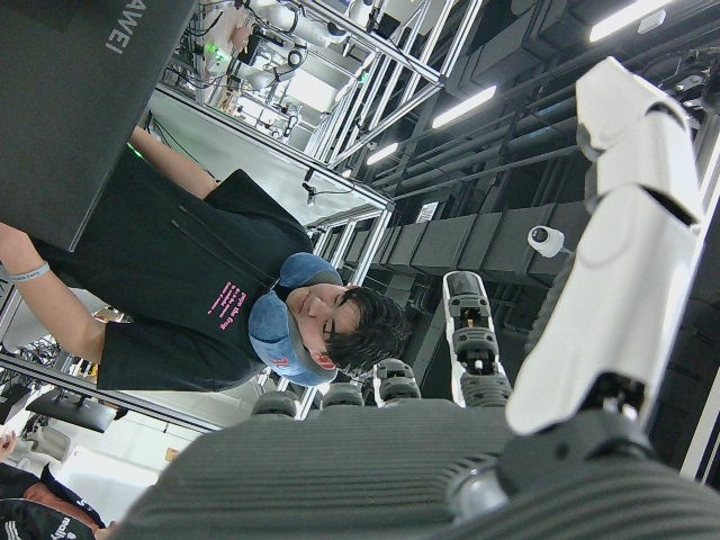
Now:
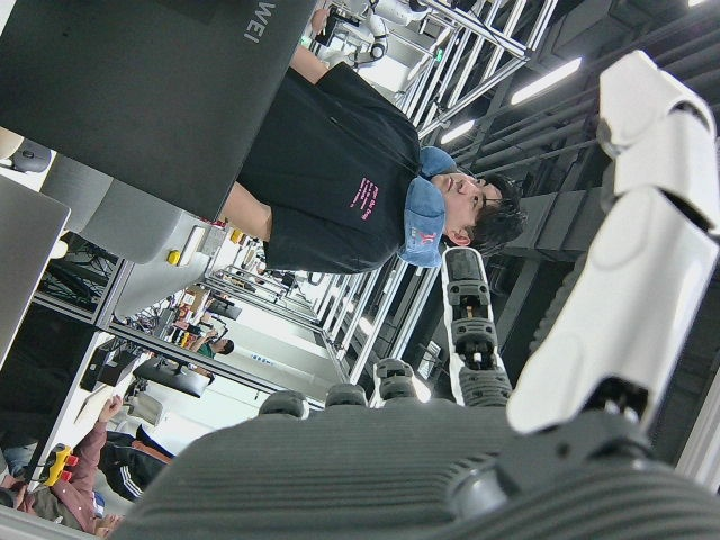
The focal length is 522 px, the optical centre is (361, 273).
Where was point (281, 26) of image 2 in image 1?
[148, 37]
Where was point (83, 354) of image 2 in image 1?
out of view
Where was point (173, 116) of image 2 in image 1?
[21, 133]
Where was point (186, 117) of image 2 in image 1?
[36, 134]
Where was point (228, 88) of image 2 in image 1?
[87, 103]
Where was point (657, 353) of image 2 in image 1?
on the gripper
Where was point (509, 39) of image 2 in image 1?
[424, 66]
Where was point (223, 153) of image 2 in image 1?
[80, 175]
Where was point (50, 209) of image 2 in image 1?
out of view
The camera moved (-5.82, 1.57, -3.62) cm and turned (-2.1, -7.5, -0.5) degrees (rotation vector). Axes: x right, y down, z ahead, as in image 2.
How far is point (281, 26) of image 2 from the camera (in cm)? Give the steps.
In image 1: (148, 37)
Lens distortion: small
Without the rotation = (148, 37) rotated by (2.1, 7.5, 0.5) degrees = (223, 23)
Shift in x = 223 − 281 = -58 px
Pixels from centre = 223 − 361 = -138 px
Depth = (focal length × move right − pixels from centre × move ahead) ÷ shift = (522 × (-5.82) − (-138) × (-3.62)) ÷ (-58) = (-3038.04 − 499.56) ÷ (-58) = -3537.6 ÷ (-58) = 61.0 cm
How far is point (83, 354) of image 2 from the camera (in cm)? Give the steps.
In image 1: out of view, so can't triangulate
Estimated depth ≈ 206.5 cm
